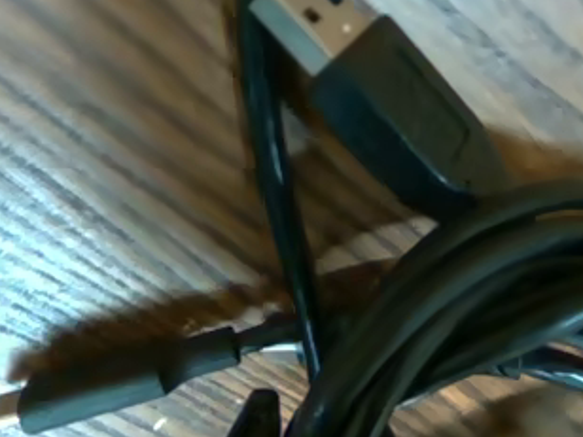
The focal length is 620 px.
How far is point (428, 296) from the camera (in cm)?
8.4
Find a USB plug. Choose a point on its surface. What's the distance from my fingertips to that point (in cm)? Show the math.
Where the fingertips would meet: pixel (319, 425), depth ≈ 9.5 cm
USB plug: pixel (371, 63), depth ≈ 8.3 cm
Ahead = object depth − fingertip depth = 8.3 − 9.5 = -1.2 cm
Right of the fingertips ≈ 0.7 cm
Down from the fingertips ≈ -5.3 cm
Straight-line distance = √(ahead² + right² + down²) = √((-1.2)² + 0.7² + (-5.3)²) = 5.5 cm
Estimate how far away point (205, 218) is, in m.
0.10
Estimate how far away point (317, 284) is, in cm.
10.2
